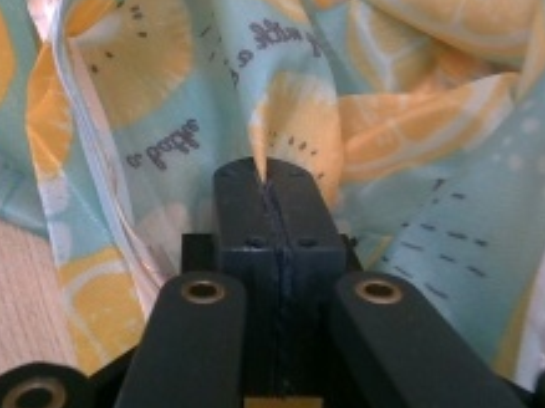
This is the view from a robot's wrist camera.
(1) how far away is the surface at (279,284) from the camera in this shot
Solution: 82 mm.
(2) What is the distance between the camera and the surface at (100,128)?
Solution: 95 mm.
(3) Guess how far the surface at (100,73) is from the lens.
Solution: 106 mm.
(4) depth from camera for the surface at (118,376)
Solution: 65 mm.
(5) I'd like the distance from the camera to the surface at (262,1).
Solution: 111 mm.
(6) Tell me the distance from the viewpoint to the surface at (78,307).
Solution: 93 mm.
(7) What's the as-the-crow-flies distance from the surface at (118,376) to the surface at (100,128)?
Solution: 48 mm.
(8) i need the depth for the surface at (252,396)
Solution: 85 mm.
